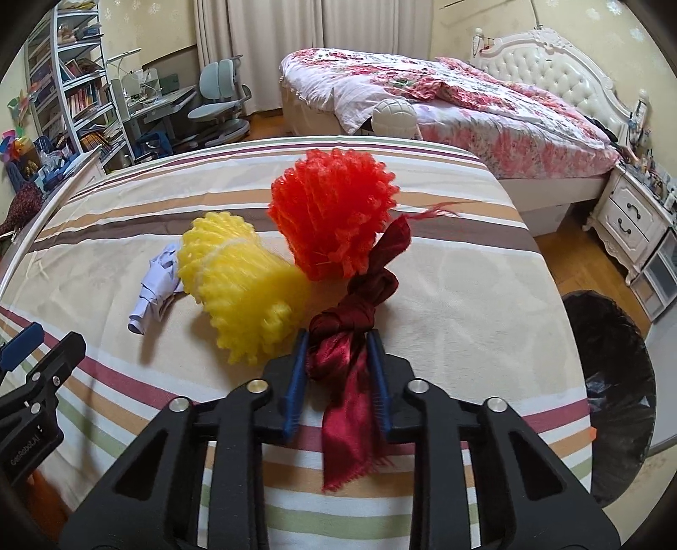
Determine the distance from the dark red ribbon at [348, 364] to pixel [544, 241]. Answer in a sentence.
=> I get 147.8 cm.
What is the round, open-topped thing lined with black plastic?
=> A trash bin
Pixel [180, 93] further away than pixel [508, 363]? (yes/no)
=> yes
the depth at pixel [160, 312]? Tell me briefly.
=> Somewhere near 13.2 cm.
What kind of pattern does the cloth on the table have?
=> Multicoloured stripes
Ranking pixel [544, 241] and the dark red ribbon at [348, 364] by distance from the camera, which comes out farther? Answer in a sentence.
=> My answer is pixel [544, 241].
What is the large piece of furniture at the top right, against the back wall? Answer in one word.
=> Bed
